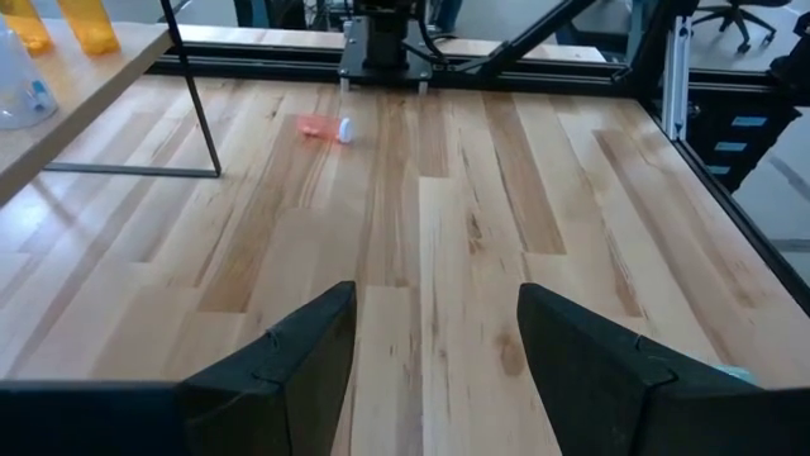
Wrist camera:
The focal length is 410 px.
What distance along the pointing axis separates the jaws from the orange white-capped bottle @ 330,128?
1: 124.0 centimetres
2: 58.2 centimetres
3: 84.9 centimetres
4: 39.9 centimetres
4
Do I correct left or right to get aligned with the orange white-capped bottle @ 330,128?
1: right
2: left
2
